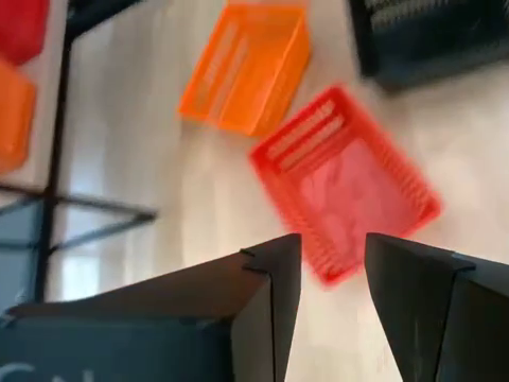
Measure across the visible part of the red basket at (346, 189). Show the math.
Actual size: about 12.8 cm
Edges: (286, 222), (392, 145)
Size in pixels = sqrt((392 - 286)^2 + (222 - 145)^2) = 131 px
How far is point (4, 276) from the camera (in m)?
0.519
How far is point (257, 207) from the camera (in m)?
0.405
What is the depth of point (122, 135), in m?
0.554
